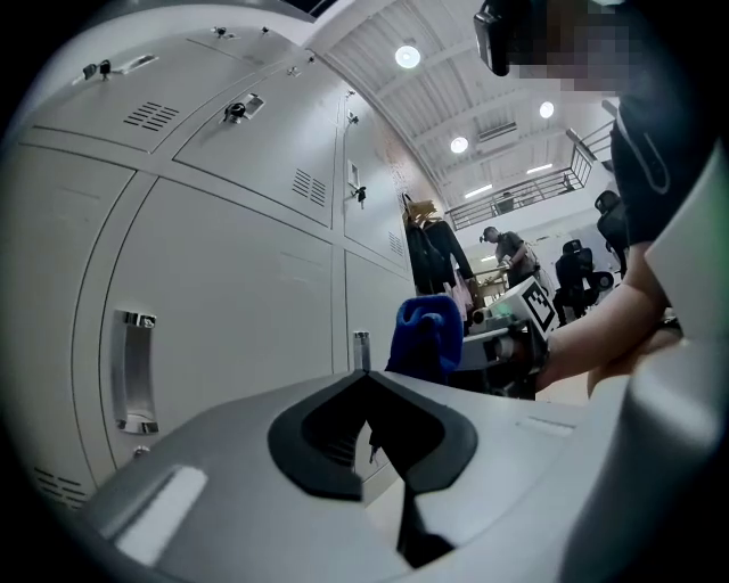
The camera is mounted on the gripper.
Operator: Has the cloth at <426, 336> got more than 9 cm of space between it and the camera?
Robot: Yes
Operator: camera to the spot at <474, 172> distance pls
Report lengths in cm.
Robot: 377.9 cm
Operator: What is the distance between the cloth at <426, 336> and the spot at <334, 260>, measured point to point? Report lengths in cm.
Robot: 20.5 cm
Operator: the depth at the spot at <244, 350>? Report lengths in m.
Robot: 0.149 m
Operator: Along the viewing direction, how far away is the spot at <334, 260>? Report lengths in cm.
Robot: 28.2 cm
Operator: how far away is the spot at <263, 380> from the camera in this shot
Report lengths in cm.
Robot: 15.5 cm
